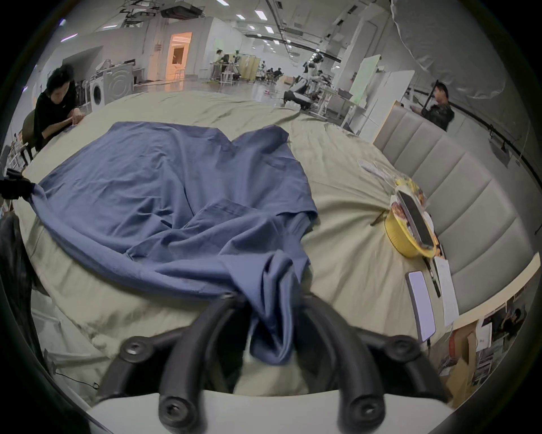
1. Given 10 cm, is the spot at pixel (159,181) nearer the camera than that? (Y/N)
N.
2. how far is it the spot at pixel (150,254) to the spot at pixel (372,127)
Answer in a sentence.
From the spot at pixel (150,254) to the spot at pixel (372,127) it is 333.9 cm.
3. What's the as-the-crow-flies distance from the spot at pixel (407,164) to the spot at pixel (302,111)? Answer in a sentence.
The spot at pixel (407,164) and the spot at pixel (302,111) sit about 326.0 cm from each other.
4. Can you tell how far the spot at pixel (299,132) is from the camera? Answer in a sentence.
The photo places the spot at pixel (299,132) at a depth of 56.2 cm.
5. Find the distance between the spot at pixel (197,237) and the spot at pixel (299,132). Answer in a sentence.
The actual distance between the spot at pixel (197,237) and the spot at pixel (299,132) is close to 56.2 cm.
